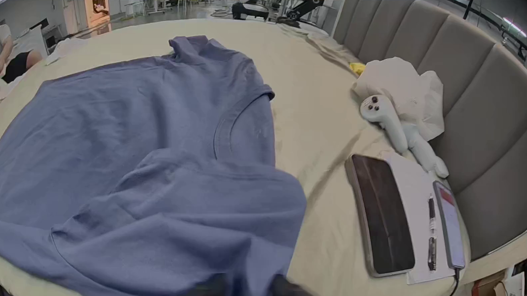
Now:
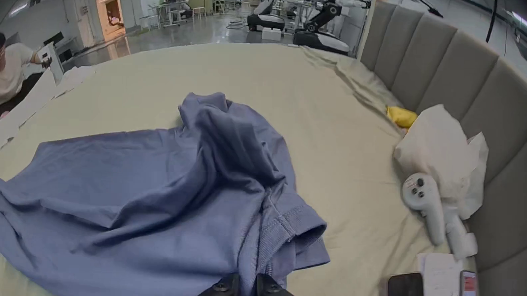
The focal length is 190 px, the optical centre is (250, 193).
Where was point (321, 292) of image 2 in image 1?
[285, 153]
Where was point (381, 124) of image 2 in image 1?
[342, 73]
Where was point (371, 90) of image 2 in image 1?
[337, 53]
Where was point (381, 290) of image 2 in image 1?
[347, 165]
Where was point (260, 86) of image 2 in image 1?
[236, 42]
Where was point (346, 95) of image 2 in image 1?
[312, 53]
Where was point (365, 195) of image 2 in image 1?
[322, 104]
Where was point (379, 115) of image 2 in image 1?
[342, 66]
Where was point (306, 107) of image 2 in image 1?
[275, 55]
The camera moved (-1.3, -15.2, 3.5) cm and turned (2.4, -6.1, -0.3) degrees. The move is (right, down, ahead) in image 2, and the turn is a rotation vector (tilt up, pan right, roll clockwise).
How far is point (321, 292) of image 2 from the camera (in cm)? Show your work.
In image 1: (285, 153)
Lens distortion: too large to triangulate
Depth ≈ 18.8 cm
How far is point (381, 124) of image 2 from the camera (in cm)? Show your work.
In image 1: (342, 73)
Lens distortion: too large to triangulate
Depth ≈ 37.1 cm
